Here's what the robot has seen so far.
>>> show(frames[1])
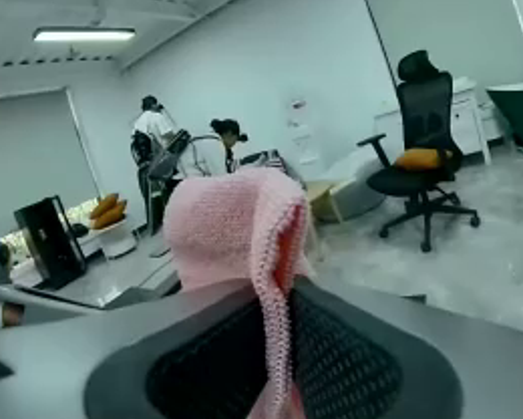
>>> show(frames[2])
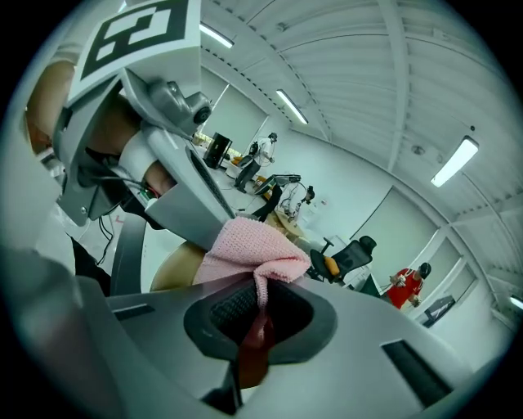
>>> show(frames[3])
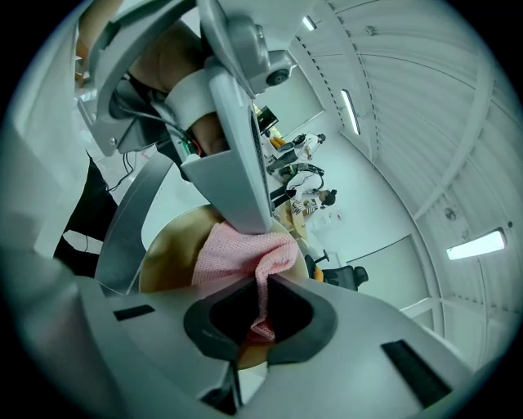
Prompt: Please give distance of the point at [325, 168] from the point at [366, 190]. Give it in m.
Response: 1.37

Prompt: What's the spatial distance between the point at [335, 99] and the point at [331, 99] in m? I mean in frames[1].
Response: 0.05

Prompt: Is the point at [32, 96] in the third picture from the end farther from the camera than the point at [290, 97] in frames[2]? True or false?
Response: True.

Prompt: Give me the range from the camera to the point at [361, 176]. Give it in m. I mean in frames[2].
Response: 2.57

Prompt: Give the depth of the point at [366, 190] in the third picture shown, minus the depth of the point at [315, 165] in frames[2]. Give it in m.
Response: -0.75

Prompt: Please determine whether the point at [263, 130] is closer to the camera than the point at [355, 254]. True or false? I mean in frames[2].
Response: False.

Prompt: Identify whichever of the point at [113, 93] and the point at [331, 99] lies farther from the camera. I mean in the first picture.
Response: point at [113, 93]

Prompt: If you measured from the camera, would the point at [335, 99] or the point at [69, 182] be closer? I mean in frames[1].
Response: point at [335, 99]

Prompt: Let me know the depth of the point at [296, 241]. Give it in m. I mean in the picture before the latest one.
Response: 2.27

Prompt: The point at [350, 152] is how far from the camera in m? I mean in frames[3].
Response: 3.14

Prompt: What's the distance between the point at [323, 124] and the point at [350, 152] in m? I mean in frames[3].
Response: 1.32

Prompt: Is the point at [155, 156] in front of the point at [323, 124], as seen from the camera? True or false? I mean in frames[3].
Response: True.

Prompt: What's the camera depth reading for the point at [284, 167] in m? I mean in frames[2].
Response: 4.06

